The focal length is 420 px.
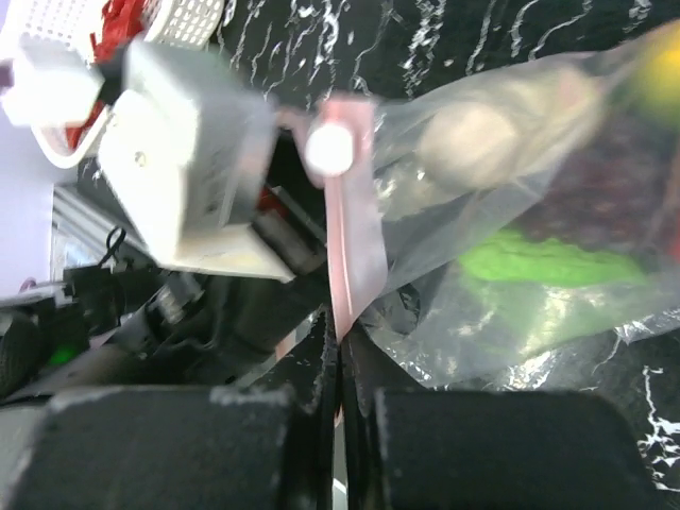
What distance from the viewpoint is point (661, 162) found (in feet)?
0.91

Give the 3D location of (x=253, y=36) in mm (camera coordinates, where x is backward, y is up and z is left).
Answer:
(-452, 244, 99)

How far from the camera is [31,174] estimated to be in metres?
0.69

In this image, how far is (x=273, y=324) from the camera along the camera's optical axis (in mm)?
185

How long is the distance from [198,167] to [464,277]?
0.30m

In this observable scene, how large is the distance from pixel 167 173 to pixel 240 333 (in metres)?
0.09

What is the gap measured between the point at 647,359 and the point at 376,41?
0.34 meters

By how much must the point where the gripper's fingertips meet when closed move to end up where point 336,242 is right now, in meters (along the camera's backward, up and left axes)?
(0.019, 0.025, 0.001)

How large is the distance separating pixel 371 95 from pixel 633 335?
0.975ft

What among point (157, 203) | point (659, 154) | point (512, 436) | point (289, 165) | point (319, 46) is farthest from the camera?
point (319, 46)

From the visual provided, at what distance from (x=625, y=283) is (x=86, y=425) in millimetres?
348

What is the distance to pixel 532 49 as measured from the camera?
31.5cm

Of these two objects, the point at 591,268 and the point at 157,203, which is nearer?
the point at 157,203

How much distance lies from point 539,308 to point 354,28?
30.3 cm

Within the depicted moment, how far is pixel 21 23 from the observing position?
556mm

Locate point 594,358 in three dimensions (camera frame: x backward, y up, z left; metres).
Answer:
(-0.326, -0.078, -0.198)

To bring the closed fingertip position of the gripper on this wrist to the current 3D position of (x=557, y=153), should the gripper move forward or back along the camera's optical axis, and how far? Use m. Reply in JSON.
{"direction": "forward", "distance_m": 0.145}

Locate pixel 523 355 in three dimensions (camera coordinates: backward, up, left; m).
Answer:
(-0.354, -0.082, -0.153)

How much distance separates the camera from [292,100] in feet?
1.44

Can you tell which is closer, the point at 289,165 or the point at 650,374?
the point at 289,165

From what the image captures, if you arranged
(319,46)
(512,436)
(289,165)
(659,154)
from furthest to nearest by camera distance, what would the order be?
(319,46) > (659,154) > (289,165) > (512,436)

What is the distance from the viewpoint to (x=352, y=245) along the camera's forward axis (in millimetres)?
132

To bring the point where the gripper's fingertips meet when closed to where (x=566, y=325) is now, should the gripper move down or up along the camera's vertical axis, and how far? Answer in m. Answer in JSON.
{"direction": "down", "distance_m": 0.034}

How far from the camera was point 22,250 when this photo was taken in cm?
73.4

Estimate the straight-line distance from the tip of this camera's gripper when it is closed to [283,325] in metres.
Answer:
0.05

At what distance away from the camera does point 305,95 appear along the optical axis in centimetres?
42.8

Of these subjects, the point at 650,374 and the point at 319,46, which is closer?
the point at 650,374
